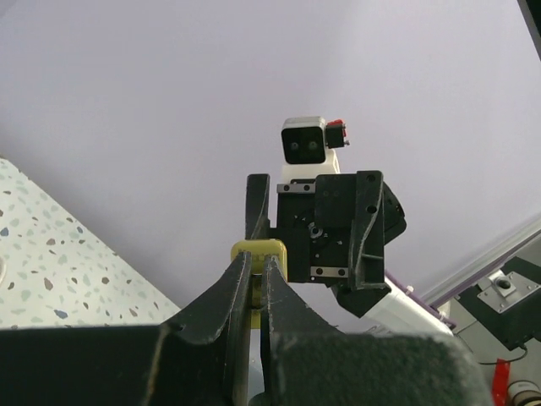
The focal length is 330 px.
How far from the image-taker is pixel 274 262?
0.425 feet

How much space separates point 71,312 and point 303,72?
0.583m

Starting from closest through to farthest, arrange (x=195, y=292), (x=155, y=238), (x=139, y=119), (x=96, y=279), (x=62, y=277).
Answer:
1. (x=62, y=277)
2. (x=96, y=279)
3. (x=139, y=119)
4. (x=155, y=238)
5. (x=195, y=292)

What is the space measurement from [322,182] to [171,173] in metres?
0.461

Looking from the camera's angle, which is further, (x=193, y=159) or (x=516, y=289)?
(x=516, y=289)

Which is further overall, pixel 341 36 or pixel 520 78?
pixel 520 78

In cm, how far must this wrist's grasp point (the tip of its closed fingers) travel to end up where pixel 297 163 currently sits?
19.9

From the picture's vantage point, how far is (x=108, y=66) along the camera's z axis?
60.5 centimetres

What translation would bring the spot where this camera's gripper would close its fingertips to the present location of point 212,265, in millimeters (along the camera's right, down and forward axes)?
(-140, 114, 621)

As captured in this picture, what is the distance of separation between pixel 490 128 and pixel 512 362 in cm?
241.4

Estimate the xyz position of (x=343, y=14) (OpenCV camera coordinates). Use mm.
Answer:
(126, -355, 608)

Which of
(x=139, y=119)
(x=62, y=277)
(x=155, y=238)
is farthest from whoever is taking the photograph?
(x=155, y=238)

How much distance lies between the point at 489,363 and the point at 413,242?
2238 millimetres

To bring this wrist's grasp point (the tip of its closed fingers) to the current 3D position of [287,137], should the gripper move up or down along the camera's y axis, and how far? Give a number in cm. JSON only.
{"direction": "up", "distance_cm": 9.1}

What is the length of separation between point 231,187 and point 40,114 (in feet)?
1.269

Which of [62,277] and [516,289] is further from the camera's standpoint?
[516,289]

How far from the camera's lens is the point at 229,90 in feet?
2.102

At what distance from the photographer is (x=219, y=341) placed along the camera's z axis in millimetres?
58

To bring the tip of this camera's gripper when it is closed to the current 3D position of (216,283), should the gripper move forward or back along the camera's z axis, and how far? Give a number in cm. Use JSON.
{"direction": "back", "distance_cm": 4.3}

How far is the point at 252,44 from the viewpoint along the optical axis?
0.614 metres

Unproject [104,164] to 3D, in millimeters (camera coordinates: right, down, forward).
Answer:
(-348, -84, 665)

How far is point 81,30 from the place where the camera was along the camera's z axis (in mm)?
581

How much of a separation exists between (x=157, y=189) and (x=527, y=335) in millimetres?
860

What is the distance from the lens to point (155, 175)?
68.4cm

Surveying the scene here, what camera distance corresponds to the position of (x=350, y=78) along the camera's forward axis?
651 mm

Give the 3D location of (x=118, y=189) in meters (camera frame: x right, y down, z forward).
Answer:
(-0.328, -0.035, 0.685)

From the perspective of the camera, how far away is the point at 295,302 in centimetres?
9.0
